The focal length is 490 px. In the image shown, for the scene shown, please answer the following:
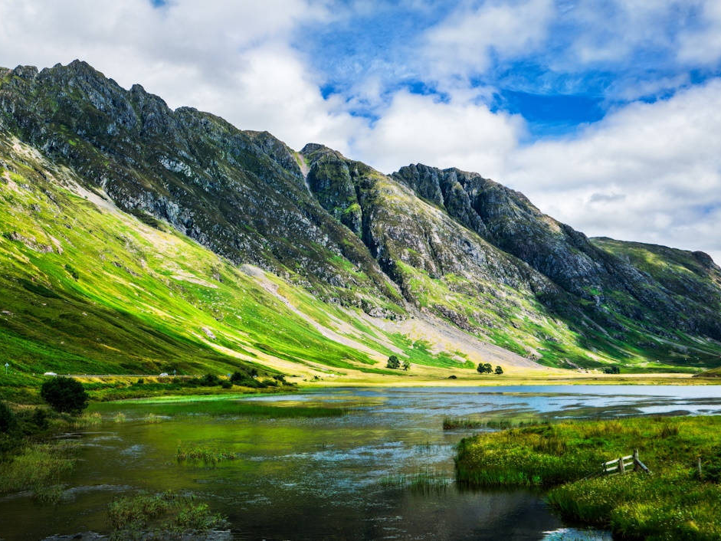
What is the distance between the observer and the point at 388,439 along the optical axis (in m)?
57.4

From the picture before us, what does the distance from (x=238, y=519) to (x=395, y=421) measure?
50.0 m

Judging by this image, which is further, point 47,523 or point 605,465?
point 605,465

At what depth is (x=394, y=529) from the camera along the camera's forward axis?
84.7ft

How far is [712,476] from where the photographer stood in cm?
2678

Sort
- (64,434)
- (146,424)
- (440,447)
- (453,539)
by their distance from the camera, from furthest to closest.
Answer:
(146,424) > (64,434) > (440,447) > (453,539)

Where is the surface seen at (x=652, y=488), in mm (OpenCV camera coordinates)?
(16160, 12069, 25966)

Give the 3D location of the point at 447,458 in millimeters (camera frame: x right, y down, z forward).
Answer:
(8032, 17279, 44453)

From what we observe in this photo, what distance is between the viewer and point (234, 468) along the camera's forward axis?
42.1 metres

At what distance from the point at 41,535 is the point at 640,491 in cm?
3100

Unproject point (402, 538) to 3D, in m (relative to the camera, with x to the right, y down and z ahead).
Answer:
(2.16, 13.38, 24.35)

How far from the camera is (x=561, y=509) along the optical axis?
27.4 metres

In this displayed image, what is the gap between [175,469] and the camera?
136 feet

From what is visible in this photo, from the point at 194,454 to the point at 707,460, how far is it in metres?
41.8

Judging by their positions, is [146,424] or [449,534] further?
[146,424]

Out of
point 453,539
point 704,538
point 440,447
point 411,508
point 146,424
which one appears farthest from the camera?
point 146,424

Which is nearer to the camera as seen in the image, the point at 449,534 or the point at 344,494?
the point at 449,534

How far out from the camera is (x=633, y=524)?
71.9ft

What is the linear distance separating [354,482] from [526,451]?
1532cm

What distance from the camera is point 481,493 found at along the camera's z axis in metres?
32.7

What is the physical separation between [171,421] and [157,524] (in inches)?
2007

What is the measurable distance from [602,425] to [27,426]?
6270cm

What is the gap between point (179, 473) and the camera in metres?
40.0
